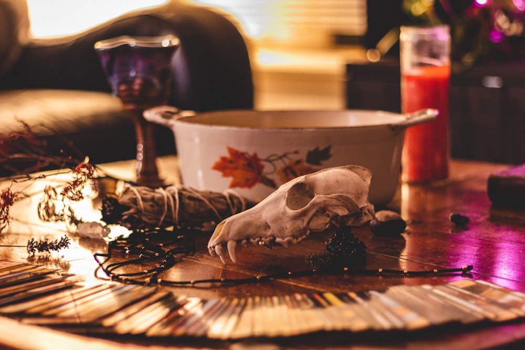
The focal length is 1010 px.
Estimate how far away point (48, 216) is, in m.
1.137
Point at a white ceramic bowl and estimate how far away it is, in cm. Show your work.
Pixel: (285, 146)
Edges: (146, 118), (436, 114)
Span in pixels = √((436 − 146)² + (118 − 114)²) = 290 px
True span ≈ 32.7 cm
Depth = focal length × true span ÷ span in pixels = 1010 × 32.7 ÷ 290 = 113.9 cm
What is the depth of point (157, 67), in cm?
132.1
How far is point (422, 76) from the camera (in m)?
1.348
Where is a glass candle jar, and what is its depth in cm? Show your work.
Pixel: (426, 94)
Edges: (424, 27), (426, 181)
Span in pixels = √((426 − 424)² + (181 − 27)²) = 154 px
True span ≈ 20.6 cm
Depth = focal length × true span ÷ span in pixels = 1010 × 20.6 ÷ 154 = 135.1 cm
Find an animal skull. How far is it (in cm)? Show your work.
Pixel: (299, 211)
Edges: (208, 245), (368, 184)
Span in pixels = √((368 − 208)² + (245 − 184)²) = 171 px
True span ≈ 16.2 cm
Depth = focal length × true span ÷ span in pixels = 1010 × 16.2 ÷ 171 = 95.7 cm
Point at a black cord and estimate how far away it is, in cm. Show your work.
Pixel: (188, 247)
Edges: (93, 255), (469, 271)
Span in pixels = √((469 − 93)² + (271 − 255)²) = 376 px
True span ≈ 37.1 cm
Depth = focal length × true span ÷ span in pixels = 1010 × 37.1 ÷ 376 = 99.7 cm
